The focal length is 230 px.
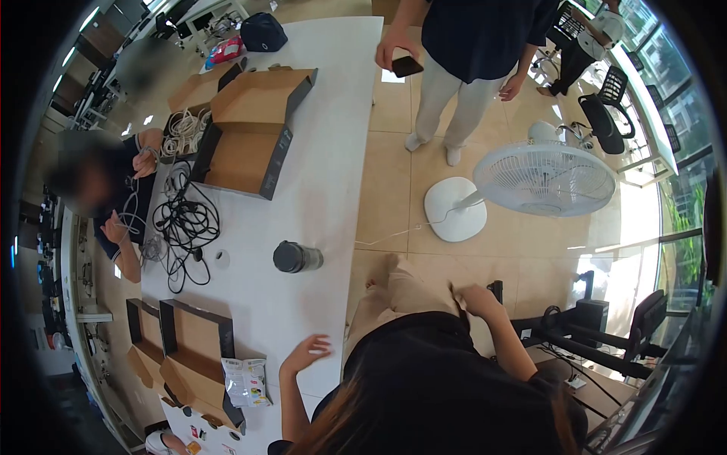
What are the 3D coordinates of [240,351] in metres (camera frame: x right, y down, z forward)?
(-0.426, 0.415, 0.604)

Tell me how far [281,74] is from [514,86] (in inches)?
37.32

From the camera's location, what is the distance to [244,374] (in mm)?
518

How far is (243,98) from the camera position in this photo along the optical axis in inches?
26.53

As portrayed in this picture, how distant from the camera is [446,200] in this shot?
1.328 metres

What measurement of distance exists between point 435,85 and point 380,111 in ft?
2.627

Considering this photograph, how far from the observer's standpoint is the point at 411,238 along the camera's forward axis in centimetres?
137.2

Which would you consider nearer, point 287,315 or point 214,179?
point 287,315

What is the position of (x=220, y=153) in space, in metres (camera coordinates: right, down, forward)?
(-0.549, -0.272, 0.708)

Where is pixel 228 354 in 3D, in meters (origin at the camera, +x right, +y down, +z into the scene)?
(-0.455, 0.420, 0.570)

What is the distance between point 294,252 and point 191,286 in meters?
0.555

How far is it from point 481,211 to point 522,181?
2.932ft

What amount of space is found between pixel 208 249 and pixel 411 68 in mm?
827

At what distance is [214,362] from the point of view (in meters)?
0.595

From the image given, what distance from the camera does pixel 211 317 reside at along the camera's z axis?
63.0 centimetres

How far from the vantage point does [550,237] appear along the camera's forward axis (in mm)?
1344

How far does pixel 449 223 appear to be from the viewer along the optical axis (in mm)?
1353

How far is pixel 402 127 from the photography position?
1.507 metres

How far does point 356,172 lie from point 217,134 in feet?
1.946
